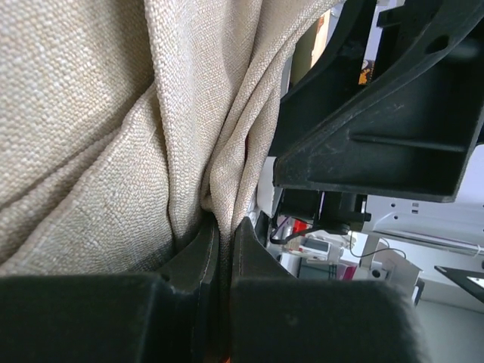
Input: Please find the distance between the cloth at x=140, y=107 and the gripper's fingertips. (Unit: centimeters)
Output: 8.4 centimeters
